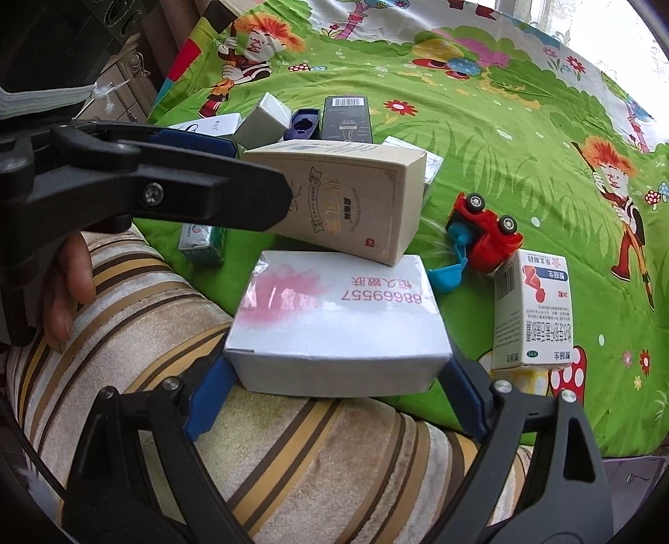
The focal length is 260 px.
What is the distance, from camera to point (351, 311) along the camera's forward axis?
0.10 m

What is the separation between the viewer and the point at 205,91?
0.874ft

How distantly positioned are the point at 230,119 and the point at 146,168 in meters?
0.21

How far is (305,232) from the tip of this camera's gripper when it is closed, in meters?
0.06

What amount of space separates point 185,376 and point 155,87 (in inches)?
31.62

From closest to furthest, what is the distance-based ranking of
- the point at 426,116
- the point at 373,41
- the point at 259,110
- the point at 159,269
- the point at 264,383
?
1. the point at 264,383
2. the point at 159,269
3. the point at 259,110
4. the point at 426,116
5. the point at 373,41

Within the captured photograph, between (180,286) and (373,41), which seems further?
(373,41)

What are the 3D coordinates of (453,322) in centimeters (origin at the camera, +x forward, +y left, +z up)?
(14.8, -7.3, -3.9)

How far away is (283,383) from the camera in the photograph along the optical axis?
0.312ft

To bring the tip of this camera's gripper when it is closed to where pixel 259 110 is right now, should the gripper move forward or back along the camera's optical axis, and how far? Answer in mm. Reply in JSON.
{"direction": "forward", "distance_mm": 45}

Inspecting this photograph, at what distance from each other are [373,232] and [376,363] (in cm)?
5.9

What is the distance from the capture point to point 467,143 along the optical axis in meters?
0.22

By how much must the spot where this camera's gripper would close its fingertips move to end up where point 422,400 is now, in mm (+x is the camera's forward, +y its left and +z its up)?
(0, -48, -46)

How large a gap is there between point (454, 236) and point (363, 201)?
8.3 cm

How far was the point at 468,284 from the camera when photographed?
0.16 m

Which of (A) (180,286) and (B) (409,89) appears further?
(B) (409,89)

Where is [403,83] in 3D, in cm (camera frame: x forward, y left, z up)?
(28.4, -8.9, 24.2)

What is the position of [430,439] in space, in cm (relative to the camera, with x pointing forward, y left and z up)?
(10.0, -4.6, -9.0)

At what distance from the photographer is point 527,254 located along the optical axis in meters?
0.12

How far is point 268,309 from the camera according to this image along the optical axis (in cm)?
10.3

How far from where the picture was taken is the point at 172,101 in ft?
0.88

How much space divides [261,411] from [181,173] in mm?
95

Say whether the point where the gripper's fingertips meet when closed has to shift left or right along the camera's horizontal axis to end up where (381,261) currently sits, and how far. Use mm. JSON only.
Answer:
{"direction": "right", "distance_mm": 19}

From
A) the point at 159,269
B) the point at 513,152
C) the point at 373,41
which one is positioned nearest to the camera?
the point at 159,269

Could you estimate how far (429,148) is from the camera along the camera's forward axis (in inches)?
8.55

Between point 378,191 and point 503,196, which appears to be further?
point 503,196

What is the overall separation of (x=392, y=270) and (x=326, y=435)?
81 millimetres
